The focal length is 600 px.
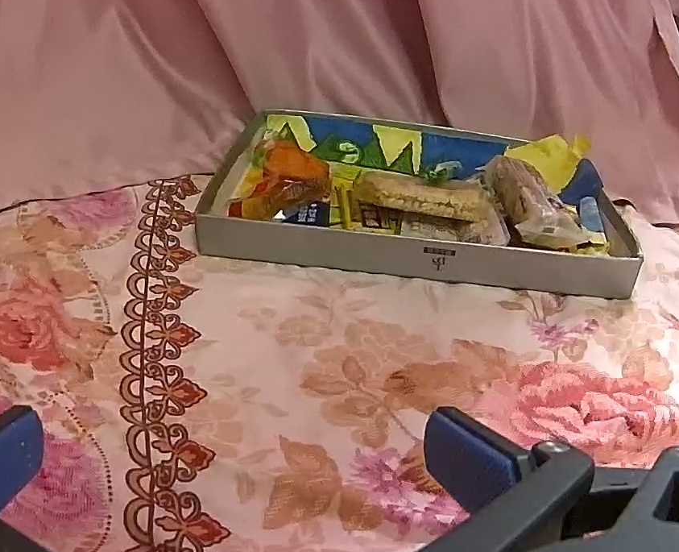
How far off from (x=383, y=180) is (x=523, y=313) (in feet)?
0.509

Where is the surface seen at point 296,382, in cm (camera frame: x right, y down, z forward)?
(-2.4, 6.2, 34.4)

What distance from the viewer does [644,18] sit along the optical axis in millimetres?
608

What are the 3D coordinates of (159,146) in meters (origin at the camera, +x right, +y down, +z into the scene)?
(-0.180, -0.133, 0.577)

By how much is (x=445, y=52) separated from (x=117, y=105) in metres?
0.356

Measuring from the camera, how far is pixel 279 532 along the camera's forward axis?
0.259 m

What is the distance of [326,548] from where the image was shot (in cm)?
25.4

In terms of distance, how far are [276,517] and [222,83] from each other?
0.482 metres

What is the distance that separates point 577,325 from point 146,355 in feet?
0.967

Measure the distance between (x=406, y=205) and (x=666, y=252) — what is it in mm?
257

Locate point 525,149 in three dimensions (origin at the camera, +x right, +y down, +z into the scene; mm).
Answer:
(205, -134, 618)

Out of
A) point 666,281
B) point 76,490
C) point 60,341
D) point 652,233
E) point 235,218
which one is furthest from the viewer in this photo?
point 652,233

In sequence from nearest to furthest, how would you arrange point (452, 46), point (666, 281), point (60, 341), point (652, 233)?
point (60, 341), point (666, 281), point (652, 233), point (452, 46)

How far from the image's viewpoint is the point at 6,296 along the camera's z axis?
1.202ft

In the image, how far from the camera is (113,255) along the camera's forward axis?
0.423m

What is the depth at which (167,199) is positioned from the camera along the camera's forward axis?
0.491m

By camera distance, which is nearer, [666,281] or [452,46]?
[666,281]

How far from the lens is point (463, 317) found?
41.0 centimetres

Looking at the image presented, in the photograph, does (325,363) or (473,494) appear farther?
(325,363)

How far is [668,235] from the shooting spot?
0.509 metres

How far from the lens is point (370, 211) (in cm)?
49.2

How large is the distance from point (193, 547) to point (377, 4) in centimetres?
57.9

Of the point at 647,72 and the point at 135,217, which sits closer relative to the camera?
the point at 135,217
